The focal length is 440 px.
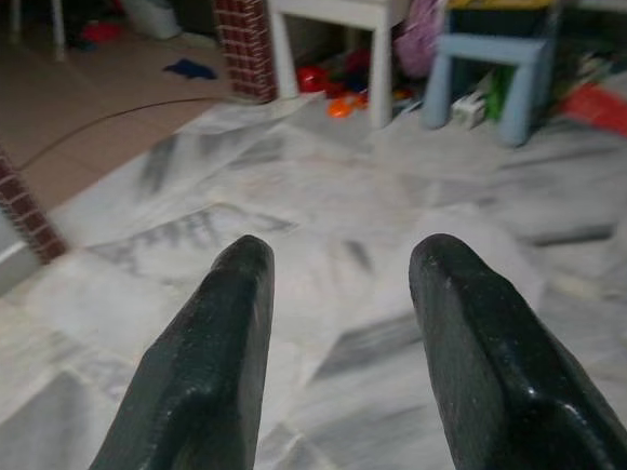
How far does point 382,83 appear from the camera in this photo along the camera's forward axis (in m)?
1.32

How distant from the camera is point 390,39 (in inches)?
49.12

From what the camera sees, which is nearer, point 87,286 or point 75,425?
point 75,425

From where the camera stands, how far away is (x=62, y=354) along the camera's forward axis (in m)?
0.91

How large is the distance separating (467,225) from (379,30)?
0.60m

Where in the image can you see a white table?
(343,22)

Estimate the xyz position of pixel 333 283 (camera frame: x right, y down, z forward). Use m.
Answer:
(0.045, 0.110, 0.989)

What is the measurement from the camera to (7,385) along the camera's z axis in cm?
87.4

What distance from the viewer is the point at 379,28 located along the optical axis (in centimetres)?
121.9

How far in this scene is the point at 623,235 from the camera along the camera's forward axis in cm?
101.9

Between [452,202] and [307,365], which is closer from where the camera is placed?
[307,365]

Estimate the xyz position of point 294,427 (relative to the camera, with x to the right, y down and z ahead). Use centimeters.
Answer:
(-3.4, 34.8, 78.8)

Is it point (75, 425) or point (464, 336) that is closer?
point (464, 336)

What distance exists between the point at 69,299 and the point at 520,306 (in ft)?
3.69

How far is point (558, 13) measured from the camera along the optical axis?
1.09 metres

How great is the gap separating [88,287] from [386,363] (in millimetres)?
712

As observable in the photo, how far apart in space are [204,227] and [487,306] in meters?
1.13

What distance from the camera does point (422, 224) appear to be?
43.19 inches
